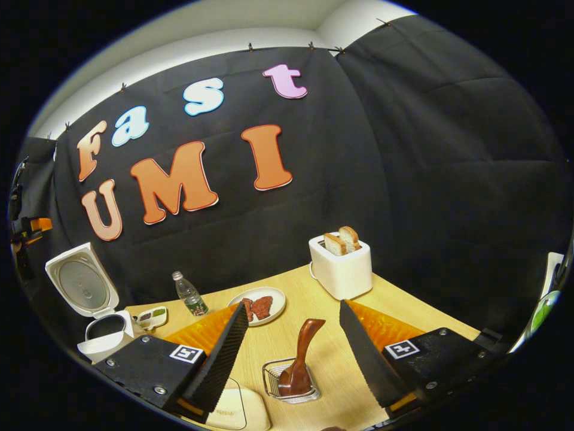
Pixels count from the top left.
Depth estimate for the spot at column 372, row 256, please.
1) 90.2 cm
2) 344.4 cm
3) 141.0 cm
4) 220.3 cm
1)
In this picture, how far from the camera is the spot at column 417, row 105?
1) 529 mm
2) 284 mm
1)
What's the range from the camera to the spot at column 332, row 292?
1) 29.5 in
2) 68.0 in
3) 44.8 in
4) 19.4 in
4)
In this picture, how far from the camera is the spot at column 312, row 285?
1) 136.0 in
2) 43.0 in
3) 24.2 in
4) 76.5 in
3)
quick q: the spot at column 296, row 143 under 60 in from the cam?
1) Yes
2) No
1)
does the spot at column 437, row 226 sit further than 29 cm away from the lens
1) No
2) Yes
2)
